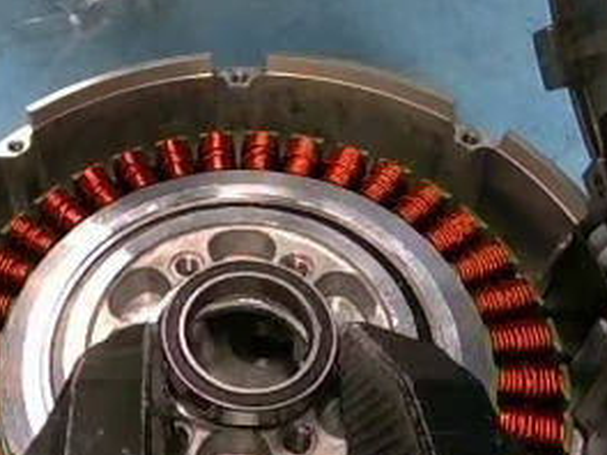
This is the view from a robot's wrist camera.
In this image, the depth of pixel (x=592, y=83) is roughly 11.2 cm.
The vector from pixel (x=592, y=83) to pixel (x=72, y=191) has a length of 7.1 cm.
Measured from the camera, pixel (x=244, y=442) is 9.7 cm away.
In this image, the depth of pixel (x=205, y=118) is roughly 13.8 cm.
From the viewpoint of this photo, pixel (x=67, y=122) is 13.0 cm away.
Going straight from pixel (x=67, y=122) to pixel (x=205, y=118) covers 2.1 cm.
By my estimate, pixel (x=72, y=191) is 13.1 cm from the camera.
Going straight from pixel (x=244, y=442) to pixel (x=88, y=423) covers 2.6 cm.
